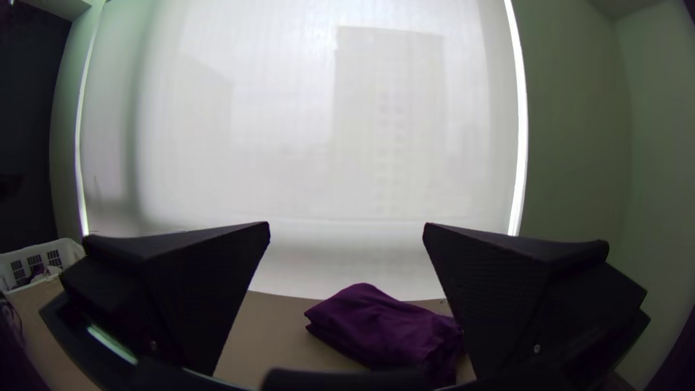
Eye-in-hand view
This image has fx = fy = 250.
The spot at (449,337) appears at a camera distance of 35.6 cm.
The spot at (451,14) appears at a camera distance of 63.4 cm.
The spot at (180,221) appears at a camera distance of 70.1 cm.
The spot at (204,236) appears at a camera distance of 6.3 cm.
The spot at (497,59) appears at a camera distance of 64.4 cm.
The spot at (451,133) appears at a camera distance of 66.8 cm.
